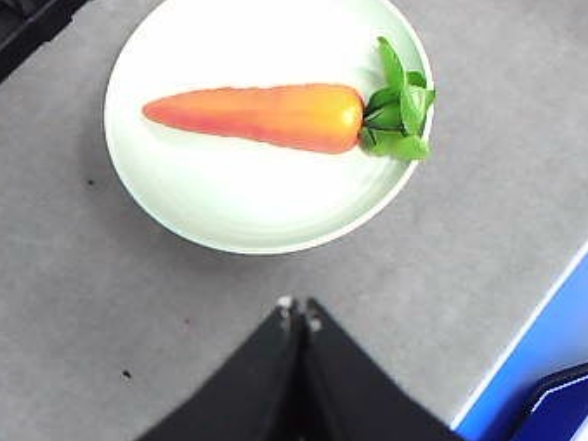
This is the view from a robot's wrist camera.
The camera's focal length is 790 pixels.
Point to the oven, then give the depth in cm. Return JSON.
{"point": null, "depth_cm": null}
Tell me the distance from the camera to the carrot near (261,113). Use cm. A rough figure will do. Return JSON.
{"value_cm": 47}
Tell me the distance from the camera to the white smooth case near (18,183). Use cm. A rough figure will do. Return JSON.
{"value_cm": null}
